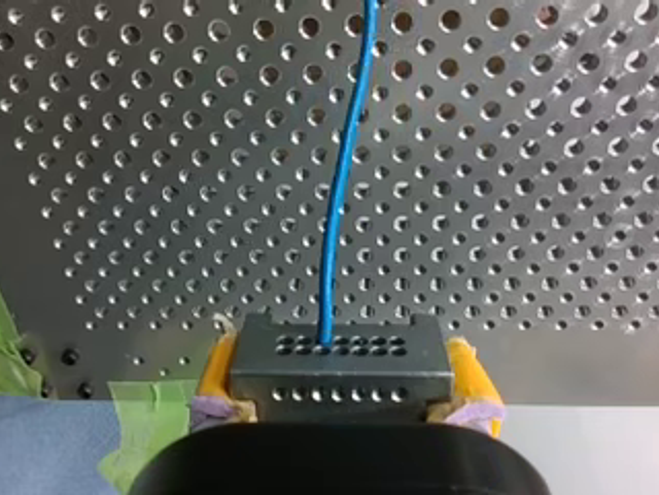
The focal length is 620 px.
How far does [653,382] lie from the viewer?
37.5 centimetres

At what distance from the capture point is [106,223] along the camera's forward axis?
1.120 feet

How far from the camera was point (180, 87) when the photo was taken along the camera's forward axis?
29.2 centimetres

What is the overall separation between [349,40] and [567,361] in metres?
0.23

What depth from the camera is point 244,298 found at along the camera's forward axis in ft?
1.19

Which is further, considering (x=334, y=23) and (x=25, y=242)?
(x=25, y=242)

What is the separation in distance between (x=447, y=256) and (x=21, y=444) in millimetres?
389

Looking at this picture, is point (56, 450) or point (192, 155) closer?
point (192, 155)

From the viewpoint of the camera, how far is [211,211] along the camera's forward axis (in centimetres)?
32.9

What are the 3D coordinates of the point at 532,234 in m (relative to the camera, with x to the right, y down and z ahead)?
(0.106, -0.007, 0.323)

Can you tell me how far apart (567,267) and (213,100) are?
0.667 ft

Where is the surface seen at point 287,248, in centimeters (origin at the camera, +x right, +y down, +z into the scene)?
(-2.3, 0.1, 33.9)

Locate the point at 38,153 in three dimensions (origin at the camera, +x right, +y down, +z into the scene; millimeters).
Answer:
(-147, -47, 317)

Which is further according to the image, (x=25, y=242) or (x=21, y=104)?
(x=25, y=242)

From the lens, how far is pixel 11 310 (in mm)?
380

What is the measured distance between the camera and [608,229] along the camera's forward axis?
0.32 meters

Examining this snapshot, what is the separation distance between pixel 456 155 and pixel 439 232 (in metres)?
0.04

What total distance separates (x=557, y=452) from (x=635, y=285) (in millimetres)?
154

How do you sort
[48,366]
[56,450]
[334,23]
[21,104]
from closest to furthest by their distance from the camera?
[334,23], [21,104], [48,366], [56,450]

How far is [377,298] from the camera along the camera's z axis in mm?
354

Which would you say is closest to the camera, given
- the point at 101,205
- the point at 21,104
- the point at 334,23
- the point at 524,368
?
the point at 334,23

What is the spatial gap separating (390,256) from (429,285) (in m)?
0.03

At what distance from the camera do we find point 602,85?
0.28m
